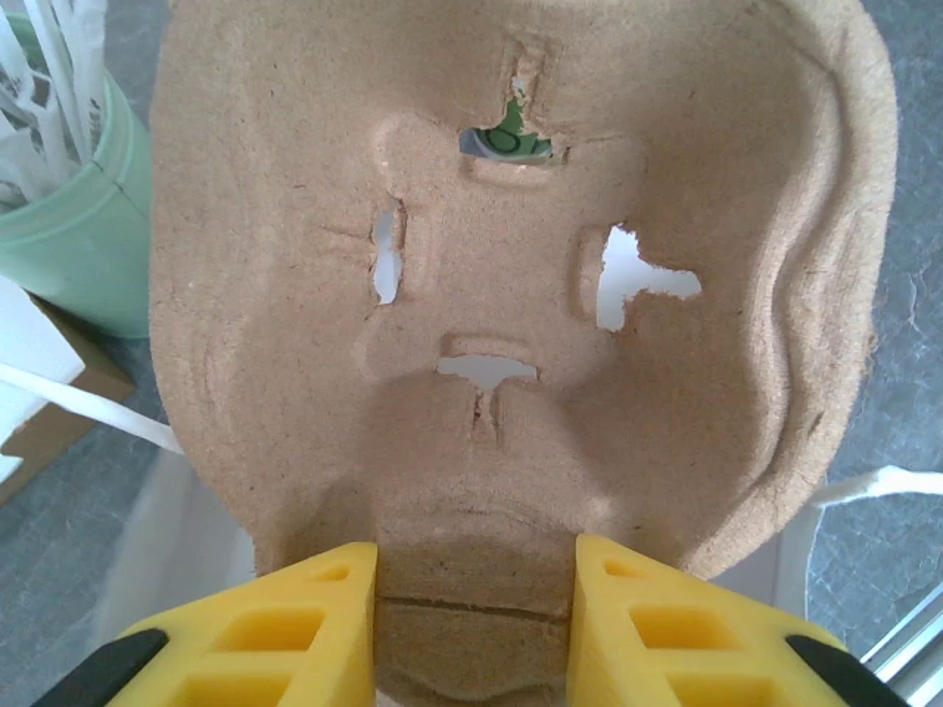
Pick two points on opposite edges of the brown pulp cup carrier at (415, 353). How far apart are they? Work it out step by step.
True size ≈ 10.5 cm
Endpoints: (153, 353), (868, 353)
Size in pixels = 868 − 153 = 715 px
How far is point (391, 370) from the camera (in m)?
0.113
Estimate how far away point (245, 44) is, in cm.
8.1
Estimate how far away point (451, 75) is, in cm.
9.7
